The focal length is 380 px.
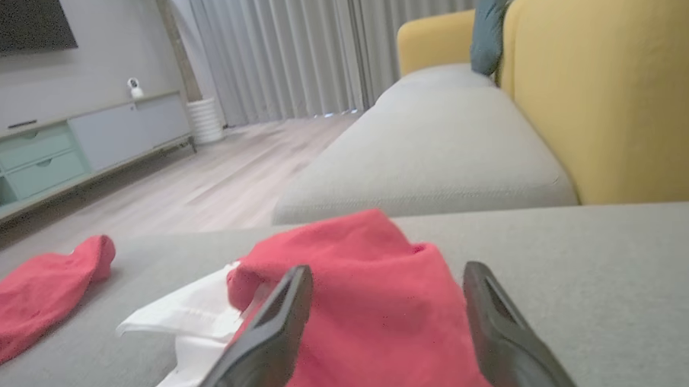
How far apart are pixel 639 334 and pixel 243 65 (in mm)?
4289

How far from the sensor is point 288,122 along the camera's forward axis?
3894mm

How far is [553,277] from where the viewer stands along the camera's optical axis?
280mm

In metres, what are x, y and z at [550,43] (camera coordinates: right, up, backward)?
(0.468, 0.342, -0.856)

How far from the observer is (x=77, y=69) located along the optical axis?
278.5 centimetres

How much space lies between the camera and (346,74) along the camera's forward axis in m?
3.846

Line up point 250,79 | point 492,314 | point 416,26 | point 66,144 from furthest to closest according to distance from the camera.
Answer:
point 250,79 → point 416,26 → point 66,144 → point 492,314

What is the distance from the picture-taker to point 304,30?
3.809 metres

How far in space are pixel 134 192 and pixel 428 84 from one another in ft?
6.147

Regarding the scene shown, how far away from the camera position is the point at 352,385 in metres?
0.168

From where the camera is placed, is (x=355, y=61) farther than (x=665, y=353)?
Yes

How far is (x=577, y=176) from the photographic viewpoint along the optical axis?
0.615m

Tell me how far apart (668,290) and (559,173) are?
0.411 metres

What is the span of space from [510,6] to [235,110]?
3.268 metres

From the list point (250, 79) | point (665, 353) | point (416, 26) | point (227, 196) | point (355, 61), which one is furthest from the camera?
point (250, 79)

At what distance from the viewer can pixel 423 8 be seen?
347.7cm

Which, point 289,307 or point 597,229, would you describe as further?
point 597,229

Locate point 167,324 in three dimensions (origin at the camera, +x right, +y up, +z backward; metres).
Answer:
(-0.124, -0.092, -0.263)

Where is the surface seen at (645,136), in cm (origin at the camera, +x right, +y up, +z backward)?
(39.7, 7.8, -46.6)

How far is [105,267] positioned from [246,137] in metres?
3.195

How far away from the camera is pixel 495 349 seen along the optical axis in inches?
2.88

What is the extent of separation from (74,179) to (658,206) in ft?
8.766

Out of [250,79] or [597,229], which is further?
[250,79]
